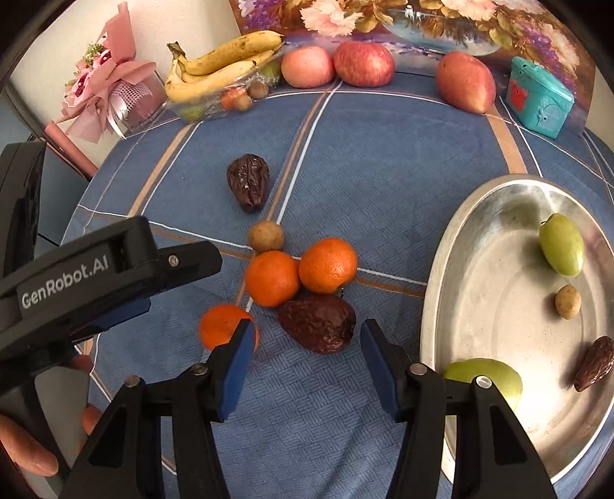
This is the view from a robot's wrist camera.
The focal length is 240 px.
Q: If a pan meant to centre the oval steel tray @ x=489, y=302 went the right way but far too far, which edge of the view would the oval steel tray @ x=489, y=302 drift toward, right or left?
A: left
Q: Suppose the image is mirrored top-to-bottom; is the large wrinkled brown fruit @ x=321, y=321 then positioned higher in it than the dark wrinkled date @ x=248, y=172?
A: yes
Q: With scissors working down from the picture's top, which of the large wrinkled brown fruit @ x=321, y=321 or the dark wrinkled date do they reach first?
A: the dark wrinkled date
